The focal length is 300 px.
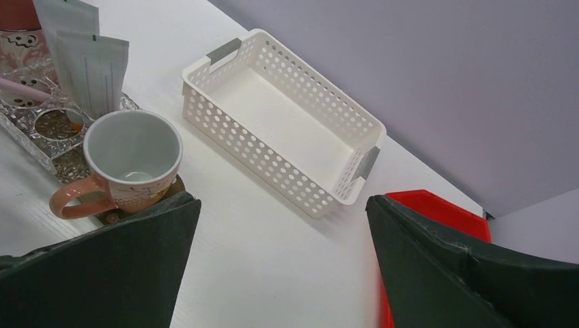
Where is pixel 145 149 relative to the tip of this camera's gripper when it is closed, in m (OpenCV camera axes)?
(-0.153, -0.033, 0.173)

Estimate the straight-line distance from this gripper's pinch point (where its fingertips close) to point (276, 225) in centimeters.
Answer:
29.0

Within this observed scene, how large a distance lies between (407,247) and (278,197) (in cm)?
35.8

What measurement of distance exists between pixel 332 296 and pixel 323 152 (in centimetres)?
24.7

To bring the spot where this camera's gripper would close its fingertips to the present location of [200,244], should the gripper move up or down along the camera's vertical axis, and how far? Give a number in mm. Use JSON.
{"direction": "down", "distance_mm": 86}

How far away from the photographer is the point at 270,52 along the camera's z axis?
540mm

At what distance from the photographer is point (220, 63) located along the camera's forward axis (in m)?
0.54

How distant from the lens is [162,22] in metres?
0.55

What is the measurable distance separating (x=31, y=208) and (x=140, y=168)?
11.8 cm

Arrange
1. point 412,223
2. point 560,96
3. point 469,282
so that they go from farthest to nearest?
point 560,96 → point 412,223 → point 469,282

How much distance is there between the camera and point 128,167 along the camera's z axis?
1.118 ft

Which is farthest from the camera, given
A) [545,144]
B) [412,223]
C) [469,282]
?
[545,144]

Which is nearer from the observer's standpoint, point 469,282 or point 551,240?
point 469,282

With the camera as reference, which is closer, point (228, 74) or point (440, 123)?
point (228, 74)

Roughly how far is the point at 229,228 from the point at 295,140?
0.675ft

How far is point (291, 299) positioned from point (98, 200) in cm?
25.6

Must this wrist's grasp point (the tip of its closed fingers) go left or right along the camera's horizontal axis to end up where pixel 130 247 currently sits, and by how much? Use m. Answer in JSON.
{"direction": "left", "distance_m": 0.043}

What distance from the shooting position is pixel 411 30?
1.699 ft

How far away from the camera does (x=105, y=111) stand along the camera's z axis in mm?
293

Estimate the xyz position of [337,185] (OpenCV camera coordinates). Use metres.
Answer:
(0.086, 0.039, 0.504)

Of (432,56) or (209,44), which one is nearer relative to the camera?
(432,56)

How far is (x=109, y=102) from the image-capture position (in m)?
0.29

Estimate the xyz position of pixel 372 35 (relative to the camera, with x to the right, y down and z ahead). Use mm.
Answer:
(161, -240, 554)

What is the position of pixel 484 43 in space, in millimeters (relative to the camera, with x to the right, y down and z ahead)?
(325, -196, 480)

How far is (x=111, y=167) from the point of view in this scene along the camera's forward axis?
1.031 ft

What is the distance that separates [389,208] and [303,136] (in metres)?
0.43

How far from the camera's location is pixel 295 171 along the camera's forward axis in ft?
1.32
